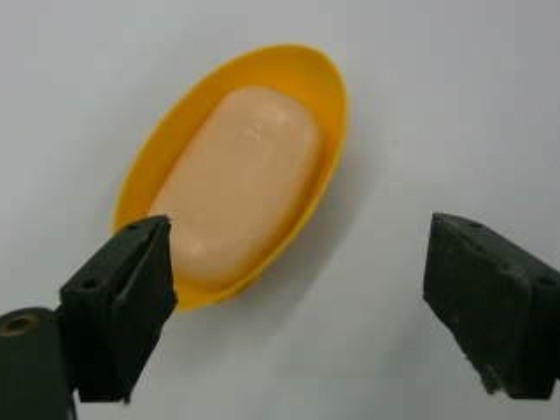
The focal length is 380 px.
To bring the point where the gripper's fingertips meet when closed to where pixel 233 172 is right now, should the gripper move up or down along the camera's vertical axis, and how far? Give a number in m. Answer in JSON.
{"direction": "up", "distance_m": 0.026}

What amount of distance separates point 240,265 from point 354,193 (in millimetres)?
76

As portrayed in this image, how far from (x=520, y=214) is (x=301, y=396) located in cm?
14.5

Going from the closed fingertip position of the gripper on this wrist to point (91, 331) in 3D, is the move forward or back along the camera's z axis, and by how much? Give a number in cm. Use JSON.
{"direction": "back", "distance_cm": 4.9}

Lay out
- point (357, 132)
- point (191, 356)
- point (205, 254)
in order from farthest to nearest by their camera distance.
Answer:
1. point (357, 132)
2. point (191, 356)
3. point (205, 254)

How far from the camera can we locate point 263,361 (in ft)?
0.62

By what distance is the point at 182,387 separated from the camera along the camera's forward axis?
0.624ft

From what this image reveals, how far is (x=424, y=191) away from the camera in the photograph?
0.20 metres

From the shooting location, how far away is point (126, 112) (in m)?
0.23

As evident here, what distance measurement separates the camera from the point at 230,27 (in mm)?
238

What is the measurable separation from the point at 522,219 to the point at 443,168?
0.05 m

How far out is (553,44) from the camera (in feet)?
0.73

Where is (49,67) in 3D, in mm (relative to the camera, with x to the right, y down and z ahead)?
(-150, -93, 241)

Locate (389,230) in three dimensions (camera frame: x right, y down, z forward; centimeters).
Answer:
(5.7, 1.1, 20.1)

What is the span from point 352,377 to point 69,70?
24.8 cm

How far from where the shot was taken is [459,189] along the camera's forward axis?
8.01 inches

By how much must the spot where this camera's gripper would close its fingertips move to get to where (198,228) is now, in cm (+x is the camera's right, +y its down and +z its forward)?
(-4.4, 0.1, 6.2)

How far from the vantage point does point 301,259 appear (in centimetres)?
20.0

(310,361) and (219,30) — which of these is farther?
(219,30)

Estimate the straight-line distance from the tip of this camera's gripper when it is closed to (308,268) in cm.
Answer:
8.9

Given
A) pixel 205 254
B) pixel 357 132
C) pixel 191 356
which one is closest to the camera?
pixel 205 254

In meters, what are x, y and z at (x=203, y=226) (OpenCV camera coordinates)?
(-0.035, 0.008, 0.176)

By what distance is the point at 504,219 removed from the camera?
0.651 feet

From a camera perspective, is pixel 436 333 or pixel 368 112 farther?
pixel 368 112

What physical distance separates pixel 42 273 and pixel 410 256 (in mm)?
201

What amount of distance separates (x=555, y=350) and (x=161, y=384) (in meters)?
0.18

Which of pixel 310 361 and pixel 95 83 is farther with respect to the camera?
pixel 95 83
